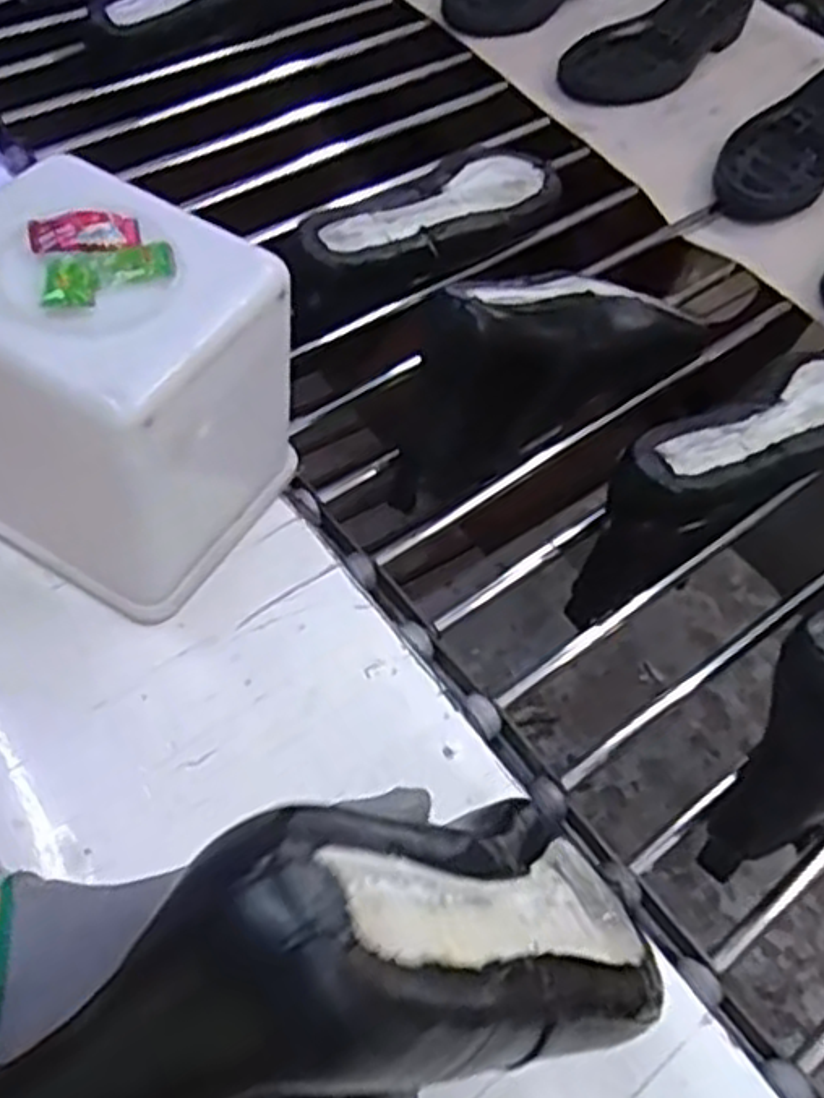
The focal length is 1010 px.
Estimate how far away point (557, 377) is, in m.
0.632
